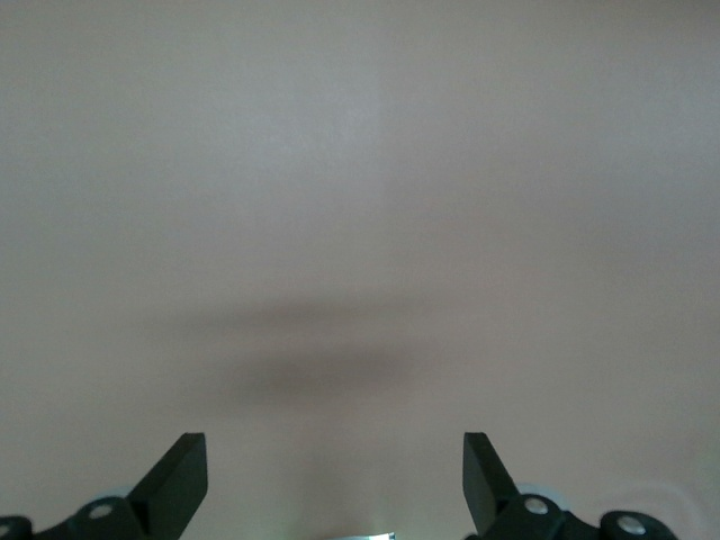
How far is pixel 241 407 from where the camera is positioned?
60.8 centimetres

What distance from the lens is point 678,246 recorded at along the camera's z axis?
652 mm

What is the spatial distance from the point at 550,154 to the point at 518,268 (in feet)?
0.539

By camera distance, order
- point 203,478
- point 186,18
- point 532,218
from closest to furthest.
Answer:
point 203,478 → point 186,18 → point 532,218

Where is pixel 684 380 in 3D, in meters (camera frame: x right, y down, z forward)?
(0.513, 0.169, 0.690)

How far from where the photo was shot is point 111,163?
539mm

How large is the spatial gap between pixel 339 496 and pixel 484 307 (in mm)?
355

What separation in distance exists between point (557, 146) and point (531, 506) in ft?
1.962

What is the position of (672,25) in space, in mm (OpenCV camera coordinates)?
(425, -344, 597)

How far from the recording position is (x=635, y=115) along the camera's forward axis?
0.611m

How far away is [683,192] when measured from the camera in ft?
2.096

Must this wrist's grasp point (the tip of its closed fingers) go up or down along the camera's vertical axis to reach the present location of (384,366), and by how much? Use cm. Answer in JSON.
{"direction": "down", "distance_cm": 6.8}

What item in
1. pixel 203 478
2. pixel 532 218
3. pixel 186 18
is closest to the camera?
pixel 203 478

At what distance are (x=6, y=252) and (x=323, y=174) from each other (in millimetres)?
408

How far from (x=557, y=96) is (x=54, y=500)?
2.913 ft

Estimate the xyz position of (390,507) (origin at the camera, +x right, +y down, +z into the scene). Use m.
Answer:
(0.042, 0.356, 0.663)

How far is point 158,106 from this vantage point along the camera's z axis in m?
0.535

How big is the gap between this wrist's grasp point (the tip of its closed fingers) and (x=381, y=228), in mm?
448

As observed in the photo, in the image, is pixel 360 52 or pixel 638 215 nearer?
pixel 360 52

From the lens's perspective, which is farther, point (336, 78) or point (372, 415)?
point (372, 415)

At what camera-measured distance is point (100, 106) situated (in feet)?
1.730

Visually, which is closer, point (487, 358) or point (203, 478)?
point (203, 478)

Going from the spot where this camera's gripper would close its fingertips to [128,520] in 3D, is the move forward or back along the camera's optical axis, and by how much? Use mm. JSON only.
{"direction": "back", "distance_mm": 62}

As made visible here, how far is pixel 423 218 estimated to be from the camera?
0.598 meters

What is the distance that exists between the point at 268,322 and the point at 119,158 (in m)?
0.278

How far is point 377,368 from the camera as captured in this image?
62.4cm

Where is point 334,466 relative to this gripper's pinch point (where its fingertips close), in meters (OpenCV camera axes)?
(-0.032, 0.220, 0.476)
